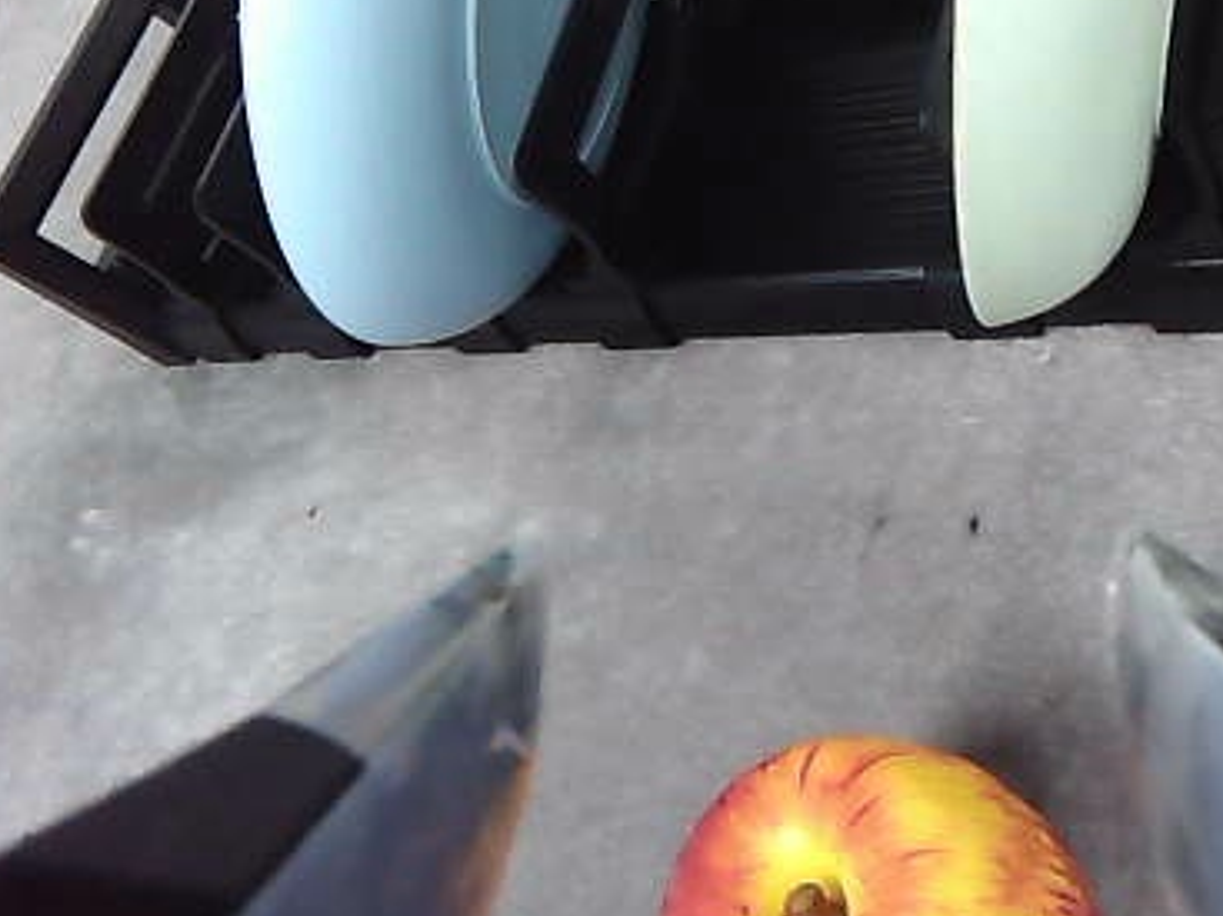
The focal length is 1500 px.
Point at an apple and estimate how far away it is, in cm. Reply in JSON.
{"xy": [851, 851], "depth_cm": 24.5}
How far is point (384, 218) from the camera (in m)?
0.310
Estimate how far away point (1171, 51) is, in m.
0.272
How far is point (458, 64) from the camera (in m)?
0.312
